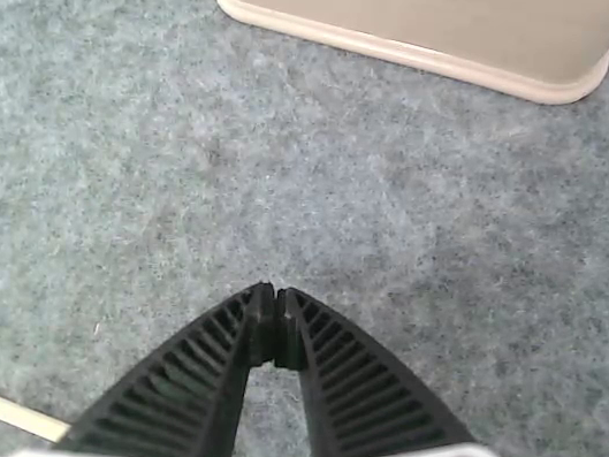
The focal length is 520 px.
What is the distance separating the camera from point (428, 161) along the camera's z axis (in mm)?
172

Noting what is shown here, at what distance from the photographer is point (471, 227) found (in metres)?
0.163

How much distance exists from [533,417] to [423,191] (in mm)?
73

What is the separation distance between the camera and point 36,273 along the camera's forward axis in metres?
0.175

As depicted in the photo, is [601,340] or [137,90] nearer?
[601,340]

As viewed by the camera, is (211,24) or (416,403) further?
(211,24)

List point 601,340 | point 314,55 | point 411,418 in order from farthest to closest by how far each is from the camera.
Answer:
1. point 314,55
2. point 601,340
3. point 411,418

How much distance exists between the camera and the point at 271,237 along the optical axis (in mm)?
170

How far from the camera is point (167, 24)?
7.95 inches

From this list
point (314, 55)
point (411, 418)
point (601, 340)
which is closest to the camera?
point (411, 418)

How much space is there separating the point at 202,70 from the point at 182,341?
0.120 m

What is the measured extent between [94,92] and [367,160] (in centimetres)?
10.6

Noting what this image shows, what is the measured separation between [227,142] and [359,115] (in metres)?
0.047

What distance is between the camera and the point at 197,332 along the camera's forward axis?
0.109 m

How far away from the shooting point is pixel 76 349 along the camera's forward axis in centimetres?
16.5

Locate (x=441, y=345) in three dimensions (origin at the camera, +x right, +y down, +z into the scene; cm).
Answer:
(4.0, 3.5, 15.3)

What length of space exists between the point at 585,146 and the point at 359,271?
0.276 feet

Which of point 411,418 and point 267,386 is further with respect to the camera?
point 267,386

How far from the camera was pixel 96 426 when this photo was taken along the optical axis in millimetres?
84

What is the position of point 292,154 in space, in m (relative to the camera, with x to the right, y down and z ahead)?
(-0.004, -0.025, 0.178)

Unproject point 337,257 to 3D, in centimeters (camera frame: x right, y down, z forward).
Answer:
(1.1, 0.9, 16.5)

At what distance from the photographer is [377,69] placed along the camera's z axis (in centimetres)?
18.5

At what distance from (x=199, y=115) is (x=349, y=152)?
0.056m
